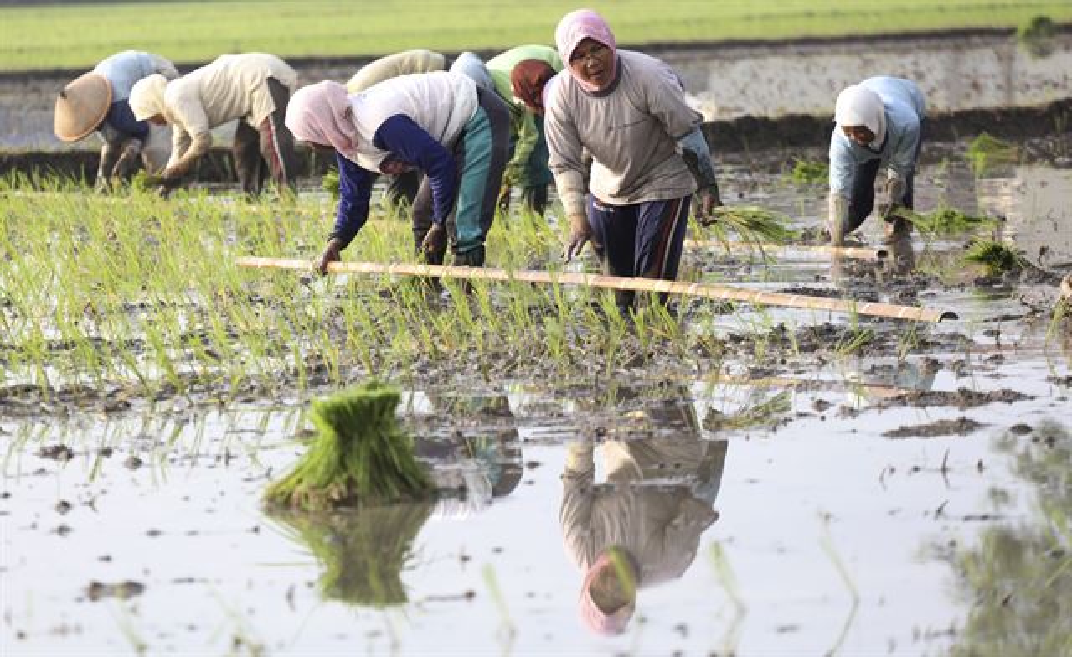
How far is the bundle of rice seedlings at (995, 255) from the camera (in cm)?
1721.9
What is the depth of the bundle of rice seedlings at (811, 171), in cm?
2607.8
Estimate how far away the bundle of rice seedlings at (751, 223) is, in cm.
1667.2
